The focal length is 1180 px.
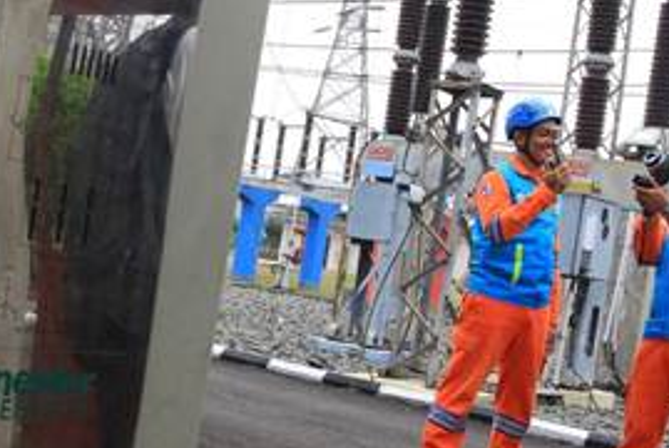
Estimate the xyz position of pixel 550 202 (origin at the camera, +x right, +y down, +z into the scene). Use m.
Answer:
(1.14, -0.11, 6.51)

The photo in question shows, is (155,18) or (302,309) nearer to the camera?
(155,18)

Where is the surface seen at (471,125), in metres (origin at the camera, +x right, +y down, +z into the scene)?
(1.37, -1.00, 12.31)

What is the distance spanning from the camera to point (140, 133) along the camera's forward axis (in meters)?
1.66

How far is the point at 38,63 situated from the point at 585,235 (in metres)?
13.2

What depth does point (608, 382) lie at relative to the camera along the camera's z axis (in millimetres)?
14792

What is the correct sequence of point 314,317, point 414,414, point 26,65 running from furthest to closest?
point 314,317, point 414,414, point 26,65

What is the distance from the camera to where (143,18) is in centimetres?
165

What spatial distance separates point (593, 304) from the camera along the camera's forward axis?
585 inches

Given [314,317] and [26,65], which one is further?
[314,317]

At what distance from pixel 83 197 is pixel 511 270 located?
16.6 ft

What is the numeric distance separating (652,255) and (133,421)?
5262 millimetres

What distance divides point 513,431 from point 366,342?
8.02 m

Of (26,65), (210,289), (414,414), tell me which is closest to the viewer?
(26,65)

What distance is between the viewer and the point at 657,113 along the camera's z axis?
12.9 m

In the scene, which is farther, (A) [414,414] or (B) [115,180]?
(A) [414,414]

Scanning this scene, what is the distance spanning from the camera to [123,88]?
163cm

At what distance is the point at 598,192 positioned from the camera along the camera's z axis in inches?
524

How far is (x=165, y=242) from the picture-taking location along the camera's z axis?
1.72 metres

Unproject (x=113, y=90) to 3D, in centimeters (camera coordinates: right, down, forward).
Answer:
(-30, -18, 161)

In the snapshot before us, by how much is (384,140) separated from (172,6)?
509 inches

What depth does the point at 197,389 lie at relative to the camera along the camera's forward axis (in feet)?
6.03

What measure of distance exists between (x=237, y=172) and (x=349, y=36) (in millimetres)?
39433
